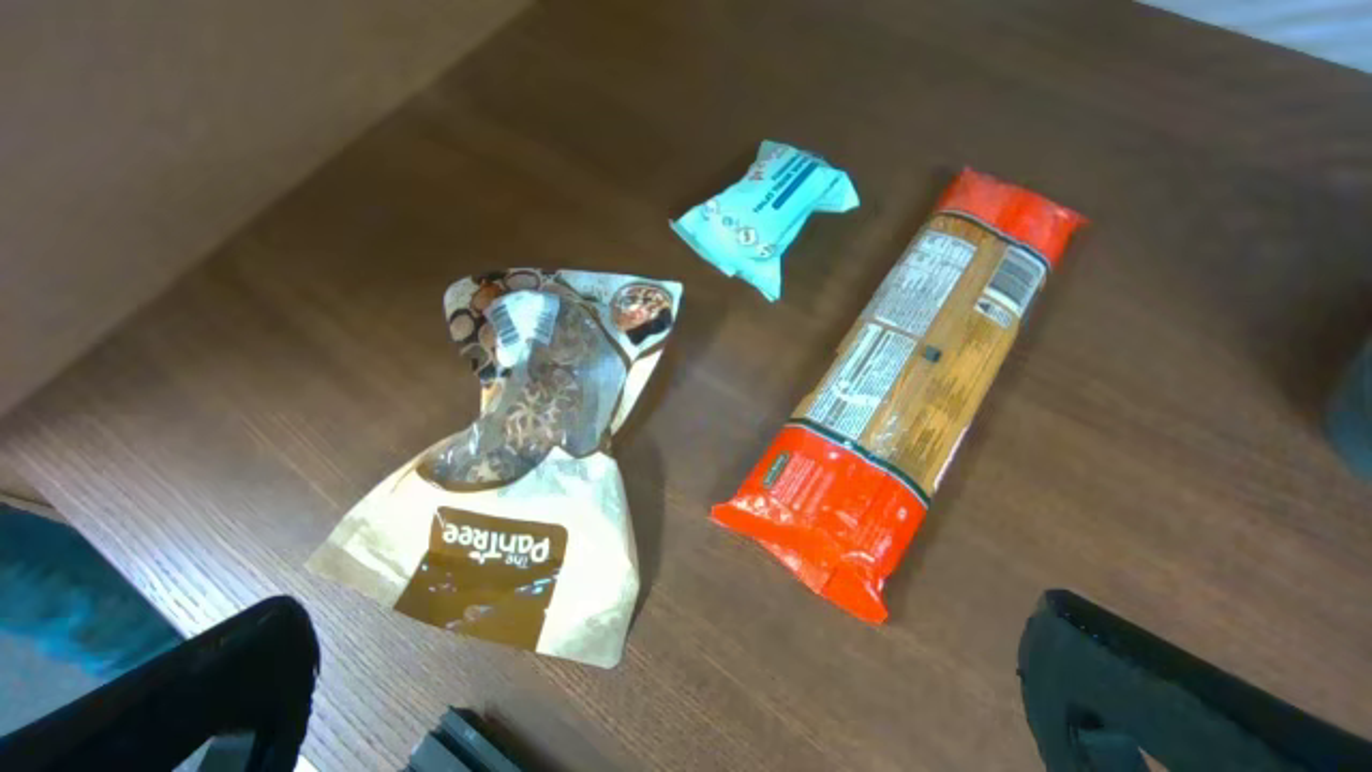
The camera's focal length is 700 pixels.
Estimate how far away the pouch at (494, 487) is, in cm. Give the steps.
True span ≈ 19.9 cm
Edge pixels: (460, 632), (546, 271)
Span in the image = √((546 - 460)² + (632 - 271)²) = 371 px
Distance from the camera = focal length × true span / span in the image = 700 × 19.9 / 371 = 37.5 cm
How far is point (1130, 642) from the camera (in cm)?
7.6
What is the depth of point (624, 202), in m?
0.496
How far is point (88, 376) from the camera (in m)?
0.436
